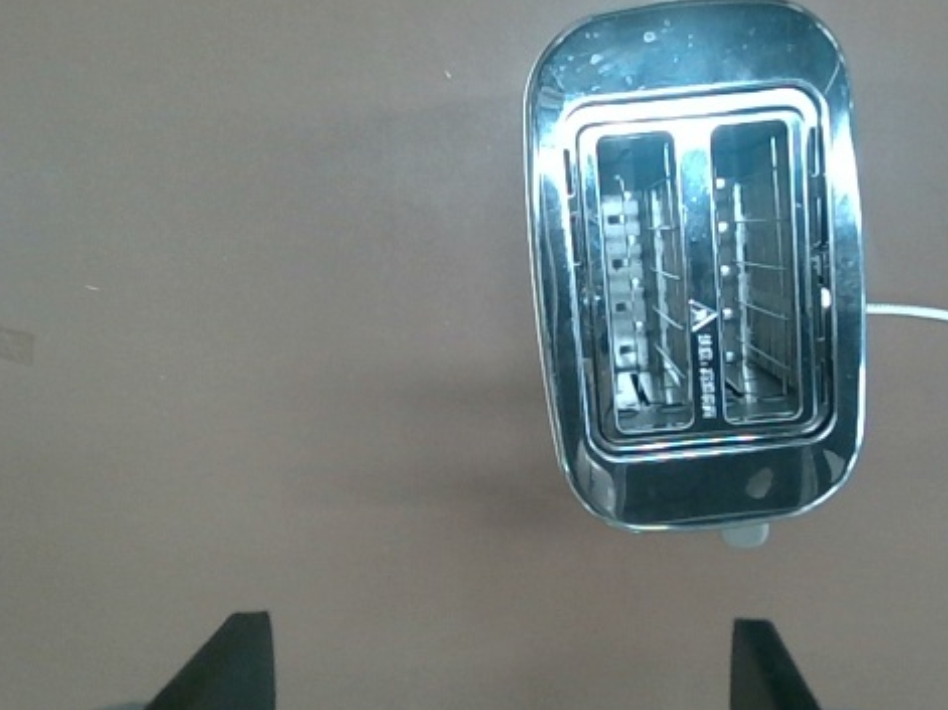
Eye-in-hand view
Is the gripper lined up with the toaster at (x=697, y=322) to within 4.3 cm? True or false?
False
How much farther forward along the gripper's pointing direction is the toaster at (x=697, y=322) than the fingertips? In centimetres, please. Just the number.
20.8
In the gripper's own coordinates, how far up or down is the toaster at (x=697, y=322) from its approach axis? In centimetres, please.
5.0 up
